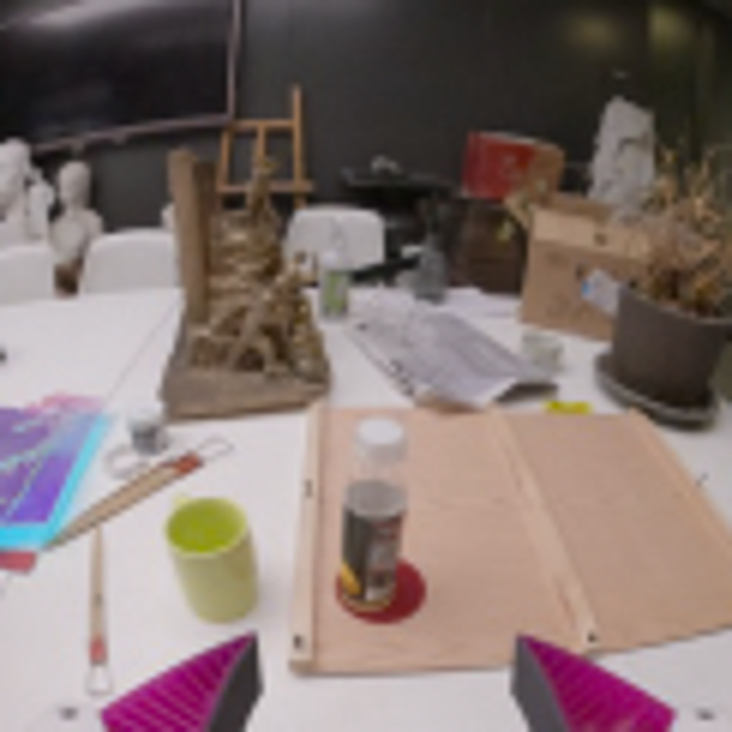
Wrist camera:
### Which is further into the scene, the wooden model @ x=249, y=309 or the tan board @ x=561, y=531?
the wooden model

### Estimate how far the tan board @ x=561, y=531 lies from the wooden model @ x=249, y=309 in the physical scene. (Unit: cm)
about 56.7 cm

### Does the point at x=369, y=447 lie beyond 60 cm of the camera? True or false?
false

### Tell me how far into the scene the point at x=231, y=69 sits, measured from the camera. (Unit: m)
about 2.208 m

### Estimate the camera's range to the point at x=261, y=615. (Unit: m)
about 0.453 m

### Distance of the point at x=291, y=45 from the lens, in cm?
about 227.3 cm

